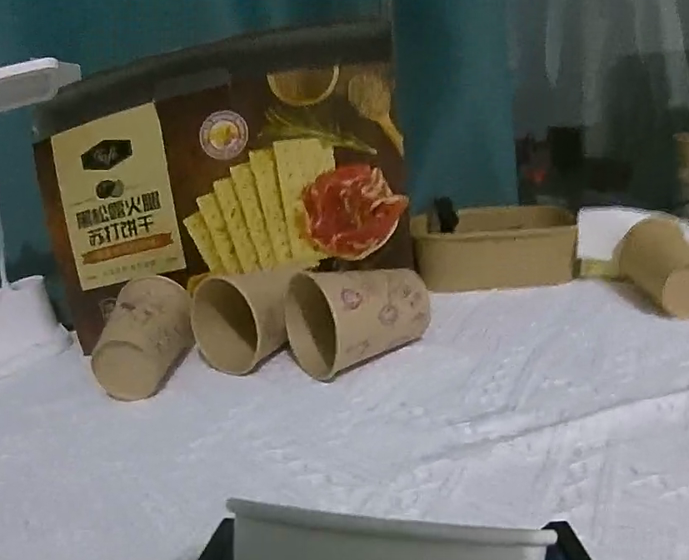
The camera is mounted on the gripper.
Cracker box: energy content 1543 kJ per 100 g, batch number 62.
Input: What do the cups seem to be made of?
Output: They seem to be made of brown paper.
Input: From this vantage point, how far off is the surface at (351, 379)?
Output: approx. 0.332 meters
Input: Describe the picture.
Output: Several brown cups lie on their sides on a white cloth, near a large cracker box and a shallow brown container, with a teal curtain behind.
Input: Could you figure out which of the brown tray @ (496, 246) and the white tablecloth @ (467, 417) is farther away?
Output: the brown tray
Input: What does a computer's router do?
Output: Directs data between networks
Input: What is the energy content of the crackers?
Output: The crackers have 1543 kJ per 100 g.
